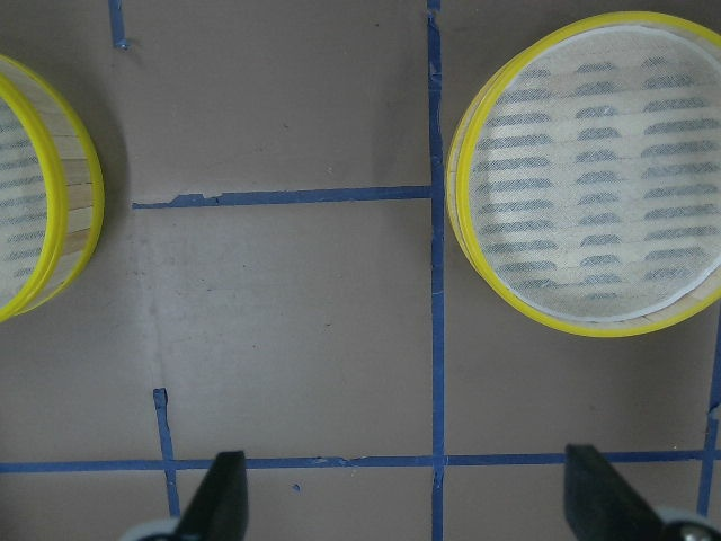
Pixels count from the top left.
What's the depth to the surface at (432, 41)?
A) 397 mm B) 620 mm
A)
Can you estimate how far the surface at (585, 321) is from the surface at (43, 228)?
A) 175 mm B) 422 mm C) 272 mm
B)
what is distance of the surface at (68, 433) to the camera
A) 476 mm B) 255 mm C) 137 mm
A)
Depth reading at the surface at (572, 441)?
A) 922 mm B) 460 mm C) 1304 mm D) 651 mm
B)
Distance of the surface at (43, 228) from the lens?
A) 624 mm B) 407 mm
B)
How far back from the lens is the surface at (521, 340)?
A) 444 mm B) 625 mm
A)
